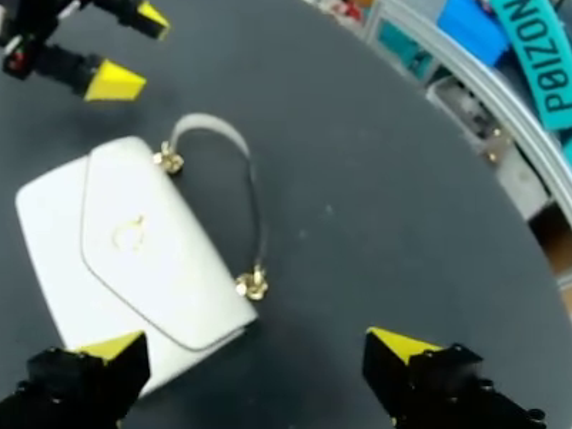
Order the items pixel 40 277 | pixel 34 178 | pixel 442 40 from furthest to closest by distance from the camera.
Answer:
pixel 442 40, pixel 34 178, pixel 40 277

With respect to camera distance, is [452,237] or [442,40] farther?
[442,40]

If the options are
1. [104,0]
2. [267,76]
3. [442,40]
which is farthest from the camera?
[442,40]

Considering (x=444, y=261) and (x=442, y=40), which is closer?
(x=444, y=261)

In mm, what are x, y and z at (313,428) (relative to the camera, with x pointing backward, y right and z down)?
(-209, 27, 179)

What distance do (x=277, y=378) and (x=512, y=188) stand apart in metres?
1.154

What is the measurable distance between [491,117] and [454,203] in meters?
1.001

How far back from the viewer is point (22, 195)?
7.41 inches

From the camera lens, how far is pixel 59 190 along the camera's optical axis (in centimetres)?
20.0

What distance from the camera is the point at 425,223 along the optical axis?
0.316 m

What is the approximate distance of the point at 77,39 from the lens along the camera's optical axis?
0.380 m

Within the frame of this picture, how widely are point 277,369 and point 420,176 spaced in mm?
271

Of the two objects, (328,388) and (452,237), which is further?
(452,237)

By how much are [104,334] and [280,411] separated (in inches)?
5.94

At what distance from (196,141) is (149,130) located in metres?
0.060

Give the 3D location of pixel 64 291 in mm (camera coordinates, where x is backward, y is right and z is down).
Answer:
(-168, -155, 55)

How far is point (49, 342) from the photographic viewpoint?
0.636 feet

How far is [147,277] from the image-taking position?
18.9cm

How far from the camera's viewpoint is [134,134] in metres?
0.305

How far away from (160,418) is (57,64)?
28.1cm

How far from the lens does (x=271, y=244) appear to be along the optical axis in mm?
275

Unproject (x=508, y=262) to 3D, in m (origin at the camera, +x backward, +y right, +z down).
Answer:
(-0.317, 0.295, 0.060)

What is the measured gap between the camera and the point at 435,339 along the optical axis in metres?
0.258
